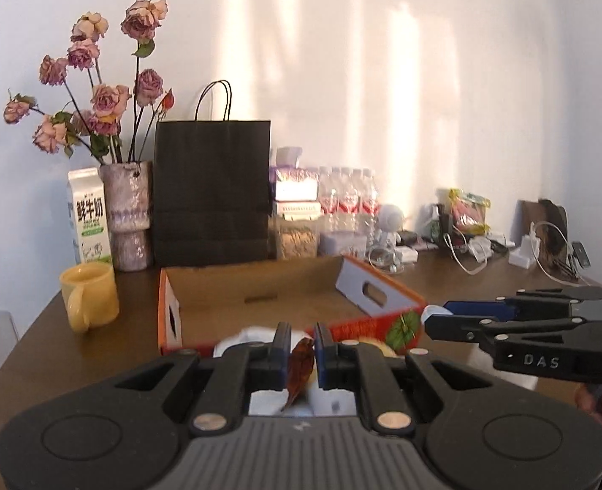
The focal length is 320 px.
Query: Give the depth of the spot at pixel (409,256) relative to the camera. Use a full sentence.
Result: From the lens, the spot at pixel (409,256) is about 77.7 cm away.
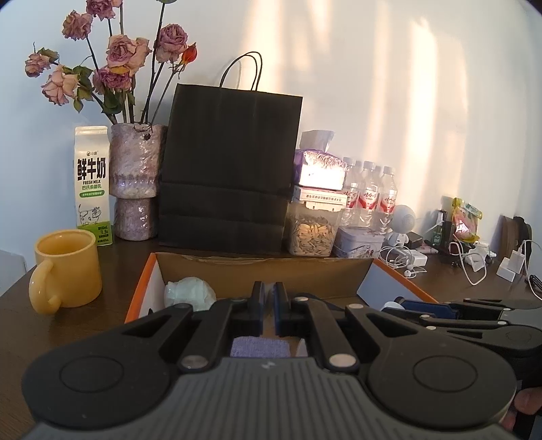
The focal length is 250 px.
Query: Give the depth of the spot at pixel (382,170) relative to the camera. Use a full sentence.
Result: From the lens, the spot at pixel (382,170) is about 62.5 cm away.
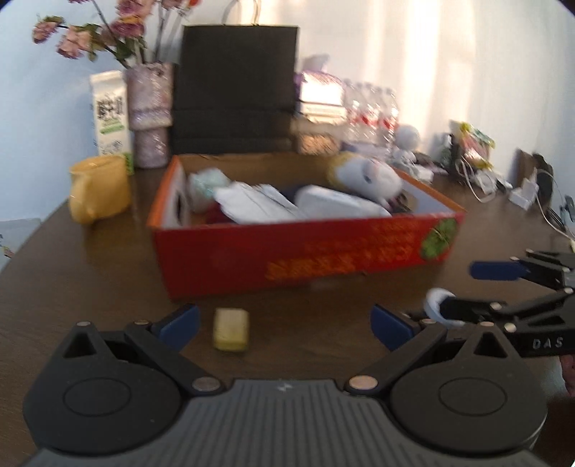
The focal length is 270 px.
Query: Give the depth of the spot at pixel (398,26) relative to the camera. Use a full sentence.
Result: From the lens, the spot at pixel (398,26) is about 54.4 cm away.
